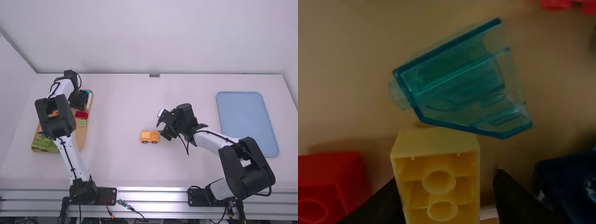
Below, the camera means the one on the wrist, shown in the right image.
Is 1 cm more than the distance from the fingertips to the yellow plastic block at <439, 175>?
no

